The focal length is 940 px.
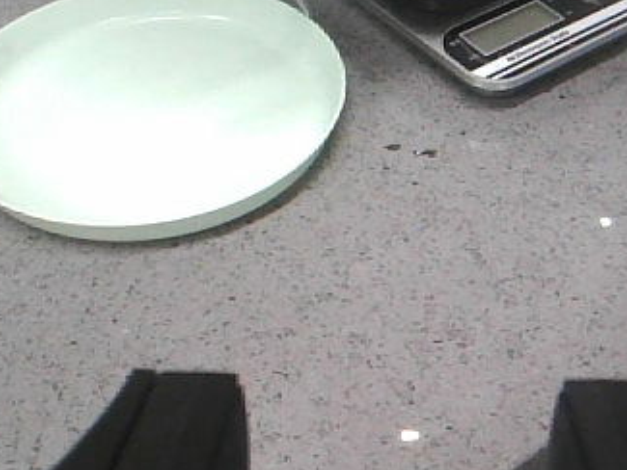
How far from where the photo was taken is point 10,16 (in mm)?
536

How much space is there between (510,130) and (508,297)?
0.345 ft

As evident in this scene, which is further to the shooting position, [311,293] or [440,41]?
[440,41]

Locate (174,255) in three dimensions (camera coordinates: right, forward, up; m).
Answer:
(-0.058, 0.403, -0.008)

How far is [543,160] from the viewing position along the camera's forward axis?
1.419 feet

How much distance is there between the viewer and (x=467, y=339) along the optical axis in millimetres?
364

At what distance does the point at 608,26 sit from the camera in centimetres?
47.2

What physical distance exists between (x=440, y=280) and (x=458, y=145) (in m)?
0.085

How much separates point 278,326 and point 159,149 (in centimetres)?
11.9

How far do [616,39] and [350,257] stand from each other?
0.212 m

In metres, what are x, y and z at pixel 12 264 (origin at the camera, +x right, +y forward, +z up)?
(-0.123, 0.405, -0.012)

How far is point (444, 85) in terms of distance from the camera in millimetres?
475

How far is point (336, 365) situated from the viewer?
1.180ft

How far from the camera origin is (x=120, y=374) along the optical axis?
0.363 metres

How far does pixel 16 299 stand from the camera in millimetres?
391

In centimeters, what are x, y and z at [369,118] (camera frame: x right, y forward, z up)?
(2.7, 45.9, 5.7)

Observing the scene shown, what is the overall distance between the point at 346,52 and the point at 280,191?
11.9cm

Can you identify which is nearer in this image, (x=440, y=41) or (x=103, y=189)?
(x=103, y=189)

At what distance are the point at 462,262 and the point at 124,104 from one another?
18.7cm

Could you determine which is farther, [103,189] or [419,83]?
[419,83]

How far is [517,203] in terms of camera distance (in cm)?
41.5

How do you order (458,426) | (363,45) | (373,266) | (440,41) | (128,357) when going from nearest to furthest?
(458,426) < (128,357) < (373,266) < (440,41) < (363,45)

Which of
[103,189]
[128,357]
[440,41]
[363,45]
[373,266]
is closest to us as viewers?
[128,357]
